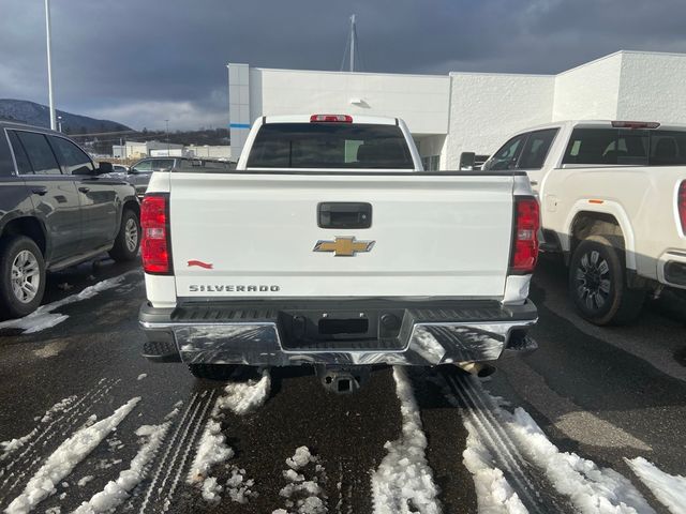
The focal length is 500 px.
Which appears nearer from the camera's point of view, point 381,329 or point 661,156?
point 381,329

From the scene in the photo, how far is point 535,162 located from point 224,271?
17.2ft

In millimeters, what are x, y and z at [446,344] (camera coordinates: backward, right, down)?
(-2785, 573, 484)

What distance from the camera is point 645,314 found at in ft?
18.6

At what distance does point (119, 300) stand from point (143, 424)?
3295 millimetres

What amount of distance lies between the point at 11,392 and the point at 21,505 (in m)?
1.58

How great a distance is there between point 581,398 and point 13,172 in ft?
18.7

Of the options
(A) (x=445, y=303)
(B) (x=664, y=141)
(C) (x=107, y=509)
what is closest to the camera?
(C) (x=107, y=509)

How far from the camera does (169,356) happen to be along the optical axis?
2.79 meters

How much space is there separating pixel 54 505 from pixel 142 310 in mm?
1031

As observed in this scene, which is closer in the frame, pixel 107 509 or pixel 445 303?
pixel 107 509

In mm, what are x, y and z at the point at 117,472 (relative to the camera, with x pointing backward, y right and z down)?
(-2734, -1227, 1175)

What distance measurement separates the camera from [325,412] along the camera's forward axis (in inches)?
135

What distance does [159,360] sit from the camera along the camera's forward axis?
9.31 ft

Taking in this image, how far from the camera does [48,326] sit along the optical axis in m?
5.16

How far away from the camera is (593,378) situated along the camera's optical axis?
13.1 feet

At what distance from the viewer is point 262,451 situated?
9.66 ft

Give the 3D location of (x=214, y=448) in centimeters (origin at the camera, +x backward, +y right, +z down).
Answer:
(-293, -75, 112)

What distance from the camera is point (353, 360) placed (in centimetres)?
276

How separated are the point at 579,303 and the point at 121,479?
4.63 meters

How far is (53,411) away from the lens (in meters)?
3.42

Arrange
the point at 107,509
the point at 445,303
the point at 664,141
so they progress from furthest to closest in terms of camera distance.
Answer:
the point at 664,141 → the point at 445,303 → the point at 107,509

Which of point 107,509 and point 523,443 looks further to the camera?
point 523,443
